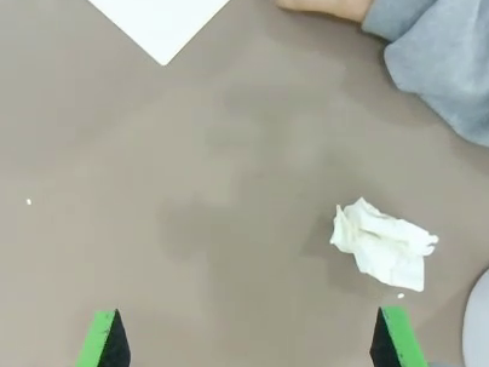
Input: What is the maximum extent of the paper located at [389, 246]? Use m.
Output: Roughly 0.078 m
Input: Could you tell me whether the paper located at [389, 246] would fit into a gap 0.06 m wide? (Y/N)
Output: Y
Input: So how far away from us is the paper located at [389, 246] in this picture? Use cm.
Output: Roughly 32.3 cm
